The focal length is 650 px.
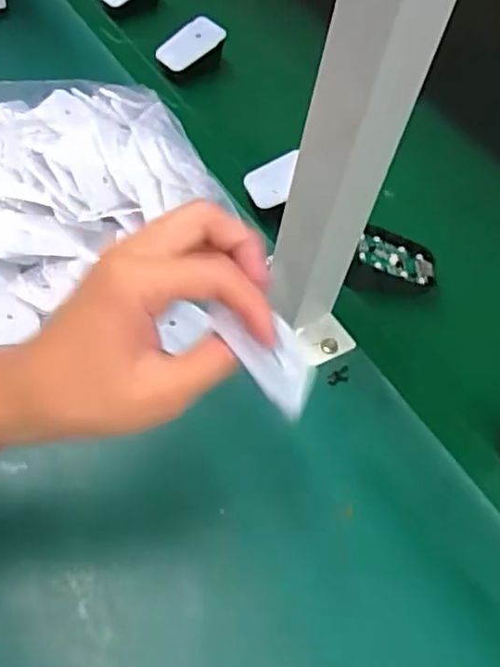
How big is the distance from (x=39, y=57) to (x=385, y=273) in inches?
18.04

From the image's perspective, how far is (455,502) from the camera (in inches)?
17.42

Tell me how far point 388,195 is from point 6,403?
16.38 inches

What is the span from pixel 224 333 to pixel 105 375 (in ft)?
0.190

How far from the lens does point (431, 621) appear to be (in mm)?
419

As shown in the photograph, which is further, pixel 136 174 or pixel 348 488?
pixel 136 174

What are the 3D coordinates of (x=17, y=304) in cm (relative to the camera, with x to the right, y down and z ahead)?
(-16.9, -2.2, 44.3)

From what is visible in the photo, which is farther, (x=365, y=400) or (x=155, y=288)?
(x=365, y=400)

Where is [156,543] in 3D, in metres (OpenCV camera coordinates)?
(-0.065, 0.134, 0.429)

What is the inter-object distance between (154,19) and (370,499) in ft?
1.986

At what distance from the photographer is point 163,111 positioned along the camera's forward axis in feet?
1.871

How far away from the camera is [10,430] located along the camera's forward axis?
0.289 meters

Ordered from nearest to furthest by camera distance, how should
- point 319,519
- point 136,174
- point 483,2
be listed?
point 319,519, point 136,174, point 483,2

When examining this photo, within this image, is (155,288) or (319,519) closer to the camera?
(155,288)

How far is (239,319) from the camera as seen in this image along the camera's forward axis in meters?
0.298

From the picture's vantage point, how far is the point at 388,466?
45.0 cm

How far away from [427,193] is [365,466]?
0.267 m

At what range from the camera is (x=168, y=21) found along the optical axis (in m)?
0.745

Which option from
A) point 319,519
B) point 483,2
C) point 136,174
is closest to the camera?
point 319,519

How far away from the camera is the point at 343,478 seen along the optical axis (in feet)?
1.466

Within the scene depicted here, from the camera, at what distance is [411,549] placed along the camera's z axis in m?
0.433

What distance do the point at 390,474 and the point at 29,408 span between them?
25.4cm

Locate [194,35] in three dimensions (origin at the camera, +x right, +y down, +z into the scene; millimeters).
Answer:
(-60, -310, 644)
